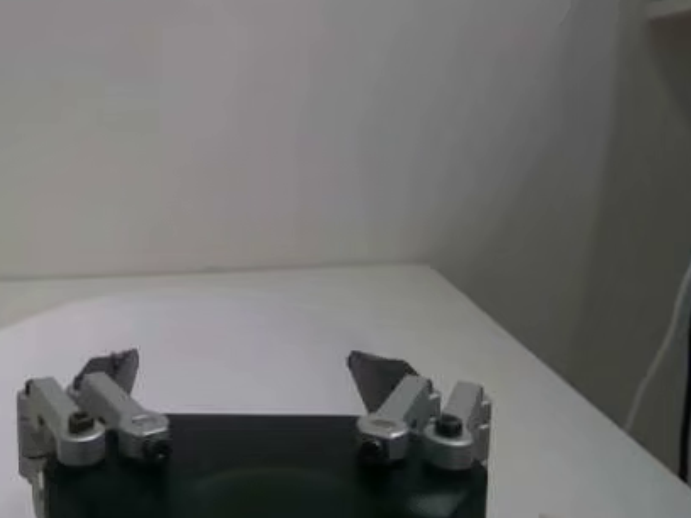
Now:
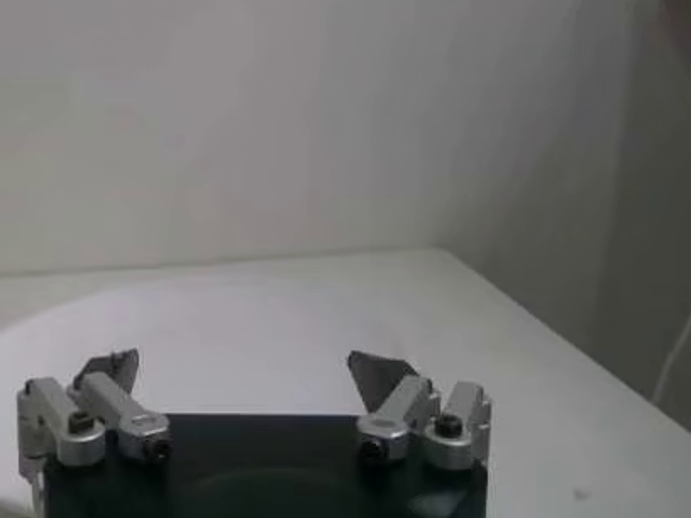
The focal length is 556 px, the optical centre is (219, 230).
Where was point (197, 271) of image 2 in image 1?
[182, 281]
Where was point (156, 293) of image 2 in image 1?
[140, 304]
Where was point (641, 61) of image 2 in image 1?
[625, 86]
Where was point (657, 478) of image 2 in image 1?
[626, 506]
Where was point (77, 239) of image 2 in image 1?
[63, 246]
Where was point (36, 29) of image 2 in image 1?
[28, 35]
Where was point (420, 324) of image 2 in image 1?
[401, 342]
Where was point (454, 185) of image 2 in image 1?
[440, 202]
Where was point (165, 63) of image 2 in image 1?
[156, 73]
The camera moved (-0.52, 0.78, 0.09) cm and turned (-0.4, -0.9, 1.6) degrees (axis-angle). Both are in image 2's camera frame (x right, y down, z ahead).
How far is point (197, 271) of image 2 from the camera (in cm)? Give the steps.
Same point in image 1: (182, 281)
Lens distortion: small
Without the rotation = (182, 281) rotated by (0.4, 0.9, -1.6) degrees = (192, 278)
Disparity in y = 278 - 271 = 7 px, too small to triangulate
Depth by eye: about 64.8 cm
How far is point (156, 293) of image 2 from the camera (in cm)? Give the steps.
Same point in image 1: (140, 304)
Lens distortion: small
Without the rotation = (140, 304) rotated by (0.4, 0.9, -1.6) degrees = (151, 302)
Disparity in y = 302 - 293 = 9 px, too small to triangulate
Depth by eye: about 51.3 cm
